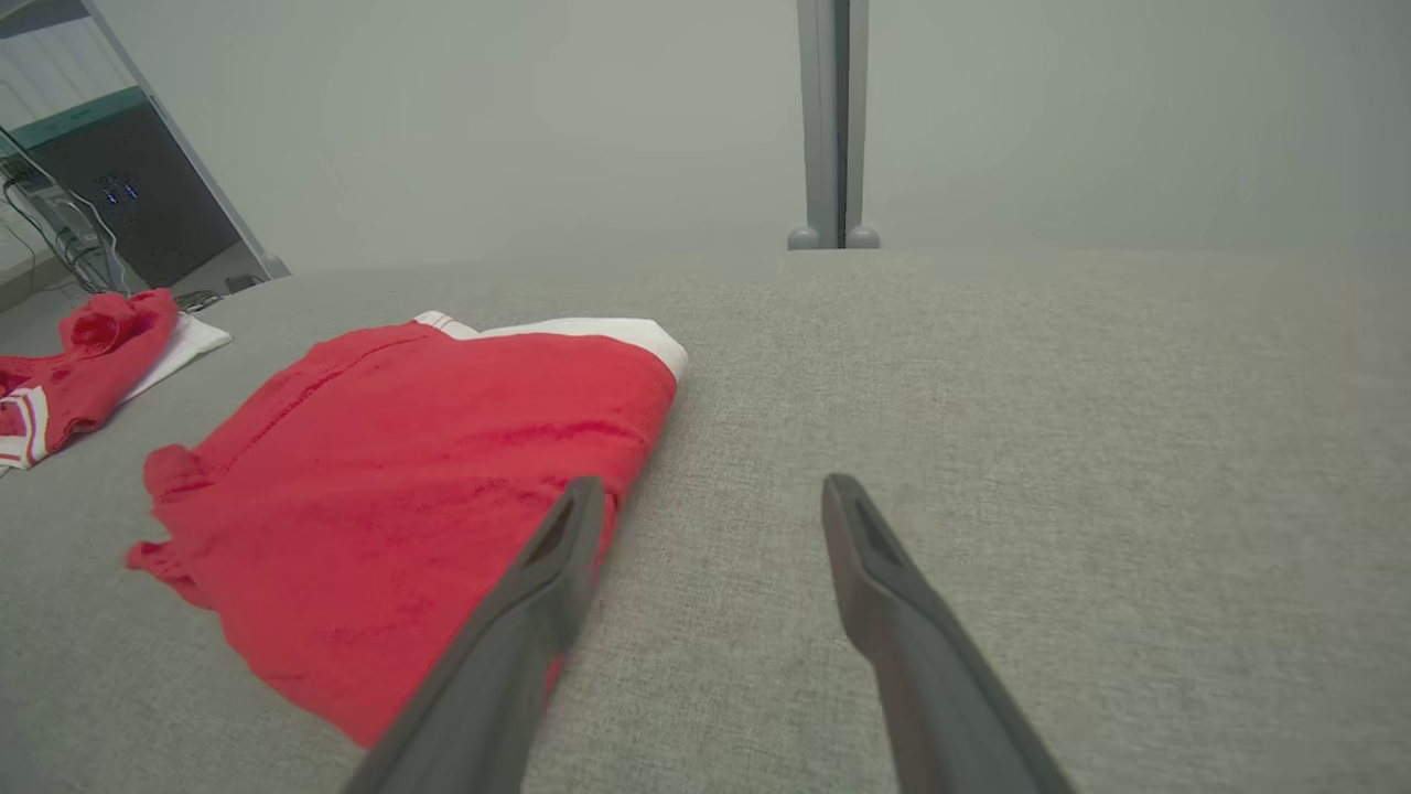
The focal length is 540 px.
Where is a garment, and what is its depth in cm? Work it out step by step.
Pixel: (355, 505)
Edges: (224, 629), (599, 319)
Span in the image = √((599 - 224)² + (629 - 319)²) = 487 px
Physical span ≈ 16.5 cm
Depth = focal length × physical span / span in the image = 540 × 16.5 / 487 = 18.3 cm
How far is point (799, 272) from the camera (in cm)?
33.8
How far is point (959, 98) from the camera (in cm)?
52.6
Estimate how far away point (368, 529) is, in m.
0.171
